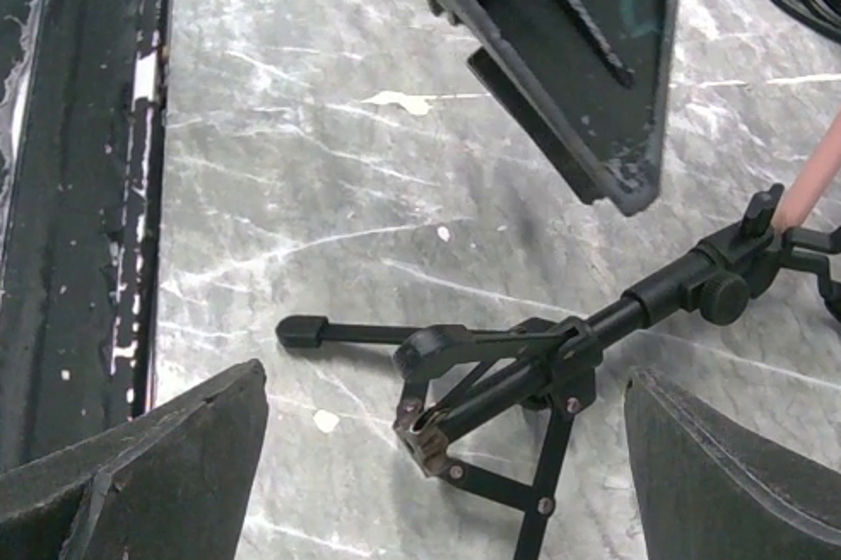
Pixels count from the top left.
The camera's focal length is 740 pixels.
1. Could you work out how far sideways the hand needs to shift to line up with the tripod holder seen at (720, 275), in millimeters? Tell me briefly.
Looks like 108 mm to the right.
2. What distance is the tripod holder seen at (720, 275) from the camera at, in millimeters? Tell me briefly.
About 305 mm from the camera.
